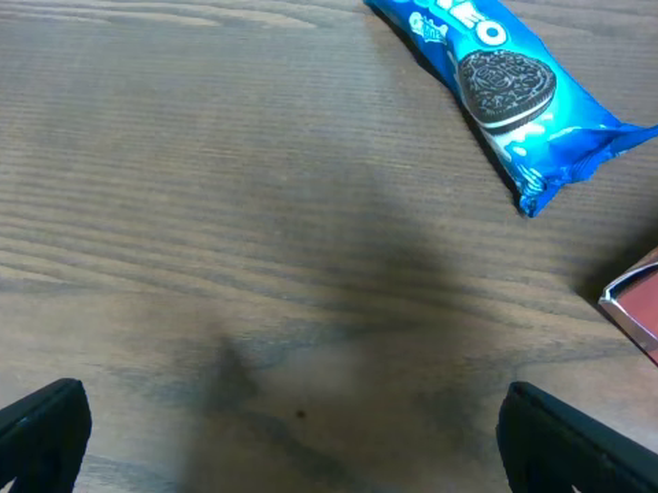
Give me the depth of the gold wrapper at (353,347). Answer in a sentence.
This image doesn't seem to have a gold wrapper in it.

Give a pixel on a blue Oreo wrapper, and its distance along the optical axis in cm.
(506,88), 19.7 centimeters

